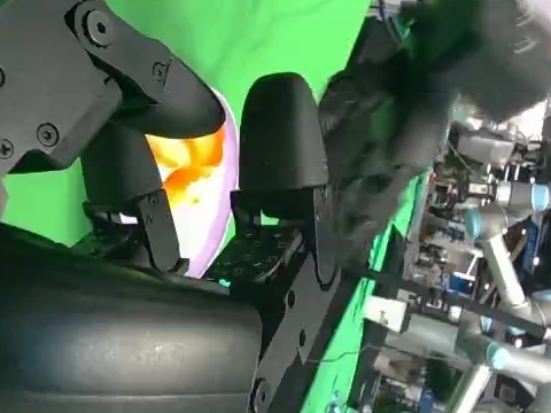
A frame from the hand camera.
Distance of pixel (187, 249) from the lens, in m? 0.428
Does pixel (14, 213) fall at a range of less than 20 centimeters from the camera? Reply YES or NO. NO
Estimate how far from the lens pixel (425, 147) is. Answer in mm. 268
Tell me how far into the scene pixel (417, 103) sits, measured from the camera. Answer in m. 0.265
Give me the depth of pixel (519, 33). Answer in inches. 9.3
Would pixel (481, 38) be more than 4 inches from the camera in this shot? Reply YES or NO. YES
